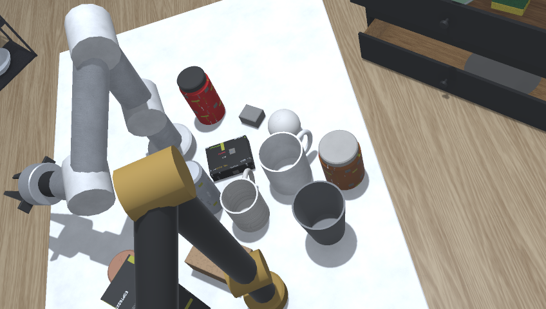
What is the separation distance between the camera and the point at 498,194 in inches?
67.28

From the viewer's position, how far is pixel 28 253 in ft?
6.664

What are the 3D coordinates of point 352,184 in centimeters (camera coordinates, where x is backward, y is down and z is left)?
(-97.3, 5.5, -14.7)

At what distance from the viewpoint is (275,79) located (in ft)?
3.843

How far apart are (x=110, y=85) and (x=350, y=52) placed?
1.414 meters

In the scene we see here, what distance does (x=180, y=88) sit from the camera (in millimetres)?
1052

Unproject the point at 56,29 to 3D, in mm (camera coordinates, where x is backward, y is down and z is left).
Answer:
(-2686, -638, 1103)

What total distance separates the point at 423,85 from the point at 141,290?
1675 mm

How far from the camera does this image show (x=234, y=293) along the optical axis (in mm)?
797

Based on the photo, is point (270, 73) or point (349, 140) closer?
point (349, 140)

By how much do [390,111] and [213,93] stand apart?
1.041 metres

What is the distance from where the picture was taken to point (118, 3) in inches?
105.18

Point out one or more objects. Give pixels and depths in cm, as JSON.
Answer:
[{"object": "cup", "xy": [320, 211], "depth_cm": 96.7}, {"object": "jar", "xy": [201, 95], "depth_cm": 106.0}, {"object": "box", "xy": [229, 158], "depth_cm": 106.1}, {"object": "mug", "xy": [241, 200], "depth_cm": 102.3}]

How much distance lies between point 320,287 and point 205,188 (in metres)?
0.270

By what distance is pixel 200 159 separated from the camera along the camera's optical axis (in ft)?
3.641

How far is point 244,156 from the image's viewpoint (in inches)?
41.51

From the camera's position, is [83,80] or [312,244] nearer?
[83,80]

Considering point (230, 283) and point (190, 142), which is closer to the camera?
point (230, 283)
